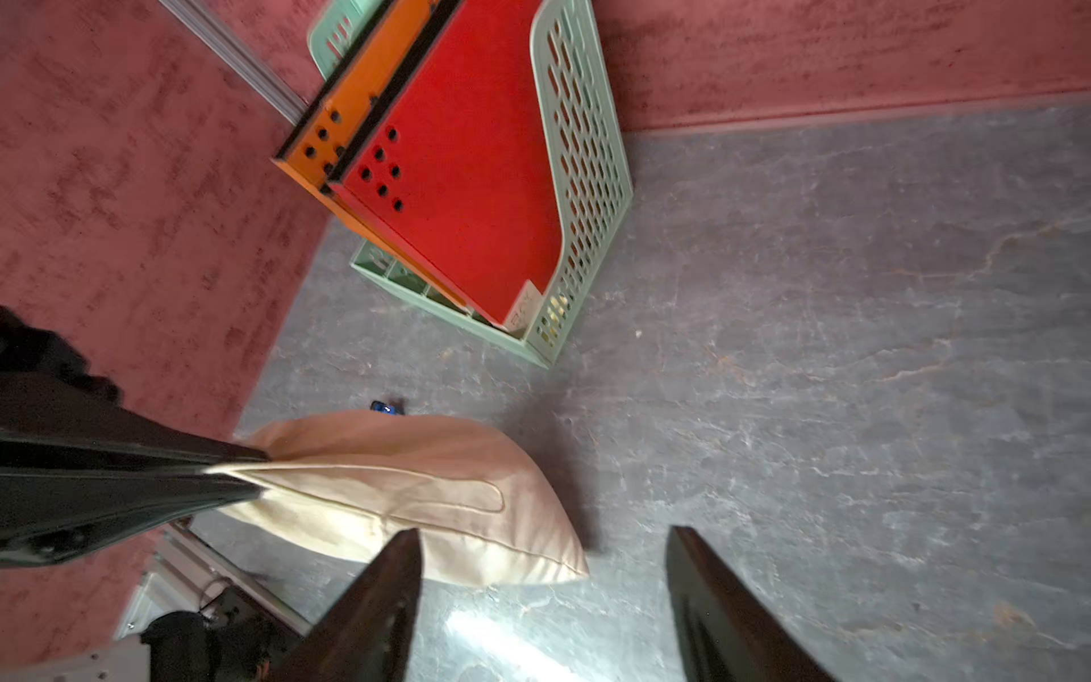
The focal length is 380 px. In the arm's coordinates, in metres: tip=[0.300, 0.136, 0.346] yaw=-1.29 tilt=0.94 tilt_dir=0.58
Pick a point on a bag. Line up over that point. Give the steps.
Bag: at (407, 489)
Where the gripper would land: (667, 525)
Gap right in the picture ≈ -0.104 m
Gap up in the picture ≈ 0.019 m
Picture right, in the arm's axes = (cos(yaw), sin(yaw)) = (cos(-1.29), sin(-1.29)) = (0.277, -0.961)
Picture up, in the arm's axes = (-sin(yaw), cos(yaw)) = (0.961, 0.277)
Move = gap right * picture right + gap up * picture up = -0.104 * (0.277, -0.961) + 0.019 * (0.961, 0.277) = (-0.011, 0.105) m
Target = tip + move = (0.300, 0.136) + (-0.011, 0.105) = (0.289, 0.241) m
Distance to move = sqrt((-0.011)^2 + 0.105^2) = 0.106 m
Already lined up (within 0.02 m)? 0.106 >= 0.02, so no
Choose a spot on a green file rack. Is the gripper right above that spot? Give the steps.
Green file rack: at (583, 177)
Where the gripper would land: (667, 525)
Gap right in the picture ≈ -0.035 m
Gap up in the picture ≈ 0.313 m
Picture right, in the arm's axes = (cos(yaw), sin(yaw)) = (cos(-1.29), sin(-1.29)) = (0.277, -0.961)
Picture up, in the arm's axes = (-sin(yaw), cos(yaw)) = (0.961, 0.277)
Move = gap right * picture right + gap up * picture up = -0.035 * (0.277, -0.961) + 0.313 * (0.961, 0.277) = (0.291, 0.120) m
Target = tip + move = (0.300, 0.136) + (0.291, 0.120) = (0.591, 0.256) m
Distance to move = sqrt(0.291^2 + 0.120^2) = 0.315 m
Lined up (within 0.02 m)? 0.315 >= 0.02, so no
